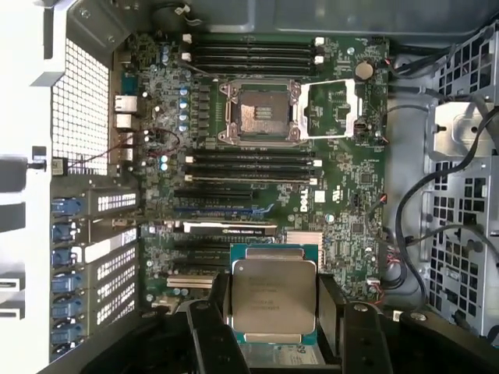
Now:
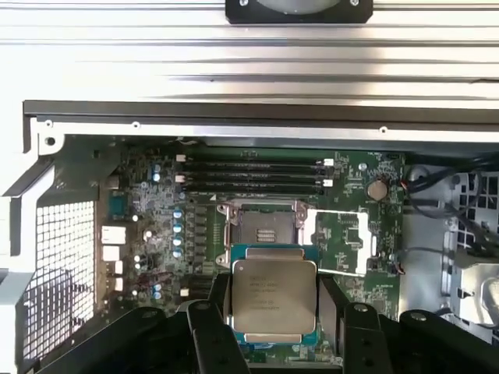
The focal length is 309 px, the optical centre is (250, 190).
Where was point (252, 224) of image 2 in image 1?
[251, 103]
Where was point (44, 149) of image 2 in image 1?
out of view
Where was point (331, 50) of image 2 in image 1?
out of view
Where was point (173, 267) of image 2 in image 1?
[178, 143]
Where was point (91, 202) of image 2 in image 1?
[106, 69]
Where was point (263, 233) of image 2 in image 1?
[261, 111]
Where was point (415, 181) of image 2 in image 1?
[399, 68]
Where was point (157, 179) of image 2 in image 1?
[165, 61]
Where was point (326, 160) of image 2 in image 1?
[317, 39]
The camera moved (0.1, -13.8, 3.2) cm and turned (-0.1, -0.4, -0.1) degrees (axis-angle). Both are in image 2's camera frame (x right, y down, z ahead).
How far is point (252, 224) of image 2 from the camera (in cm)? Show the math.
In image 1: (251, 103)
Lens distortion: small
Without the rotation = (251, 103) rotated by (0.1, 0.4, 0.1) degrees = (253, 102)
Parallax in y = 102 - 224 = -122 px
Pixels from centre = 102 - 190 = -88 px
Depth = (focal length * move down - pixels from centre * move ahead) / parallax = (309 * (-13.8) - (-88) * 3.2) / (-122) = (-4264.2 - (-281.6)) / (-122) = -3982.6 / (-122) = 32.6 cm
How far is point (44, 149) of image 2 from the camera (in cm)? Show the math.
In image 1: out of view, so can't triangulate
Depth by eye ≈ 17.6 cm
